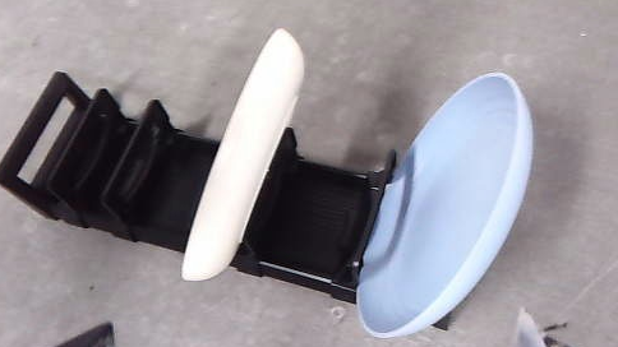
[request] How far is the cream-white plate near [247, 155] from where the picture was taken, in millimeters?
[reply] 346 mm.
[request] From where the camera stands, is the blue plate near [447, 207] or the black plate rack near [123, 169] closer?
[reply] The nearer one is the blue plate.
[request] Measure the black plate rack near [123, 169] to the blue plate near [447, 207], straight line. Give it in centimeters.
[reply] Just about 28 cm.
